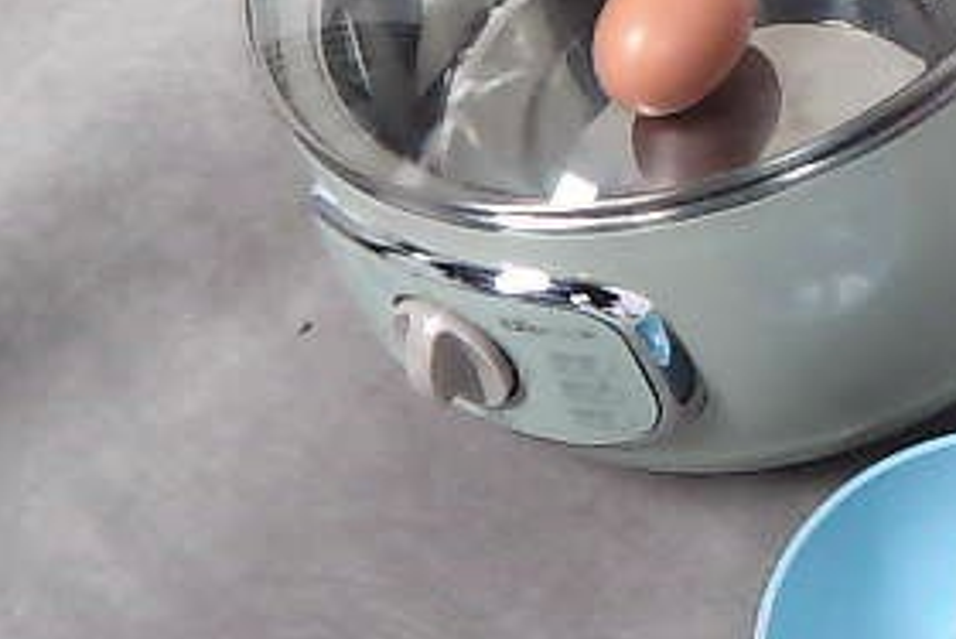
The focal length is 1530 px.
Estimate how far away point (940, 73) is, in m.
0.342
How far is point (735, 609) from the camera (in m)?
0.433
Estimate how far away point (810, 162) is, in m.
0.341
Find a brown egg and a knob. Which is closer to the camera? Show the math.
Brown egg: pixel (677, 15), depth ≈ 44.9 cm
Knob: pixel (448, 357), depth ≈ 40.1 cm
Depths: 40.1 < 44.9
Closer to the camera: knob
